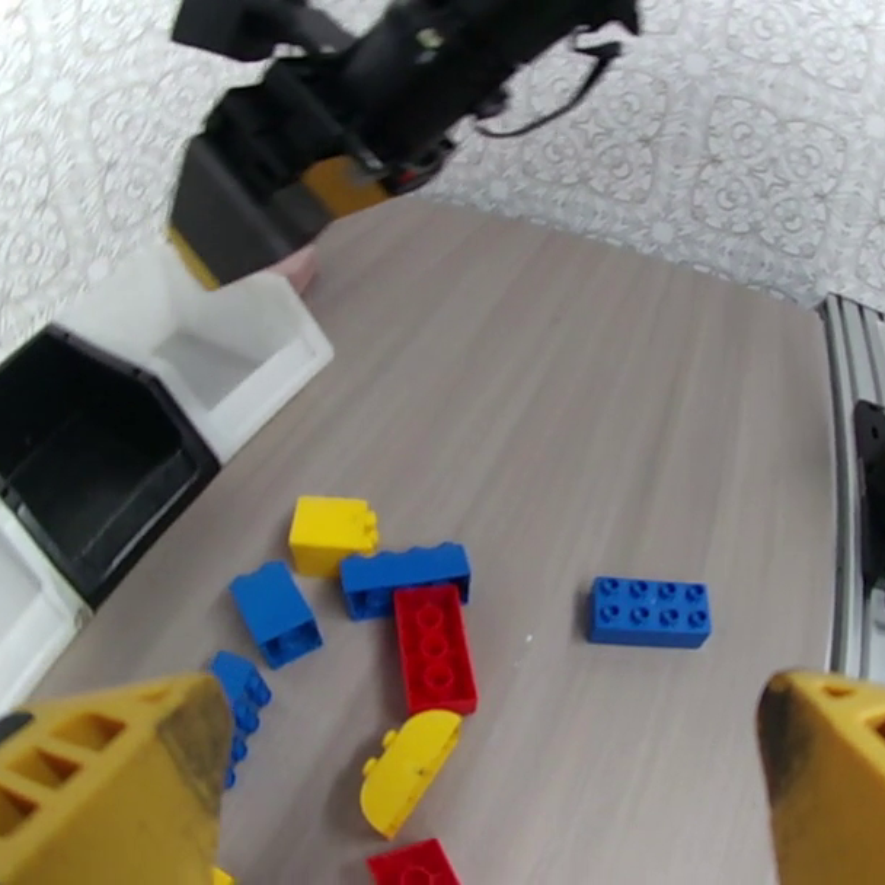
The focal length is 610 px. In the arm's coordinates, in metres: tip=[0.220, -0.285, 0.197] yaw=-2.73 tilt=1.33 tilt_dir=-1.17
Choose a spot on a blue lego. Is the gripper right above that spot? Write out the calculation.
Blue lego: pixel (632, 613)
Going straight down, the gripper lands at: (461, 855)
Offset right in the image ≈ 0.085 m
Offset up in the image ≈ 0.119 m
Image right, in the arm's axes = (cos(yaw), sin(yaw)) = (cos(-2.73), sin(-2.73)) = (-0.916, -0.400)
Image up, in the arm's axes = (-sin(yaw), cos(yaw)) = (0.400, -0.916)
Move = offset right * image right + offset up * image up = 0.085 * (-0.916, -0.400) + 0.119 * (0.400, -0.916) = (-0.030, -0.143) m
Goal = tip + move = (0.220, -0.285) + (-0.030, -0.143) = (0.190, -0.428) m
Distance to move = sqrt((-0.030)^2 + (-0.143)^2) = 0.146 m
Lined up (within 0.02 m)? 0.146 >= 0.02, so no
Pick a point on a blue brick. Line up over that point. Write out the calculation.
Blue brick: pixel (272, 606)
Going straight down, the gripper lands at: (461, 855)
Offset right in the image ≈ -0.093 m
Offset up in the image ≈ 0.108 m
Image right, in the arm's axes = (cos(yaw), sin(yaw)) = (cos(-2.73), sin(-2.73)) = (-0.916, -0.400)
Image up, in the arm's axes = (-sin(yaw), cos(yaw)) = (0.400, -0.916)
Move = offset right * image right + offset up * image up = -0.093 * (-0.916, -0.400) + 0.108 * (0.400, -0.916) = (0.128, -0.062) m
Goal = tip + move = (0.220, -0.285) + (0.128, -0.062) = (0.348, -0.347) m
Distance to move = sqrt(0.128^2 + (-0.062)^2) = 0.142 m
Already lined up (within 0.02 m)? 0.142 >= 0.02, so no
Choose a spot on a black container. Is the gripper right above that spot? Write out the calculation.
Black container: pixel (74, 434)
Going straight down, the gripper lands at: (461, 855)
Offset right in the image ≈ -0.294 m
Offset up in the image ≈ 0.239 m
Image right, in the arm's axes = (cos(yaw), sin(yaw)) = (cos(-2.73), sin(-2.73)) = (-0.916, -0.400)
Image up, in the arm's axes = (-sin(yaw), cos(yaw)) = (0.400, -0.916)
Move = offset right * image right + offset up * image up = -0.294 * (-0.916, -0.400) + 0.239 * (0.400, -0.916) = (0.365, -0.101) m
Goal = tip + move = (0.220, -0.285) + (0.365, -0.101) = (0.585, -0.386) m
Distance to move = sqrt(0.365^2 + (-0.101)^2) = 0.379 m
Lined up (within 0.02 m)? 0.379 >= 0.02, so no
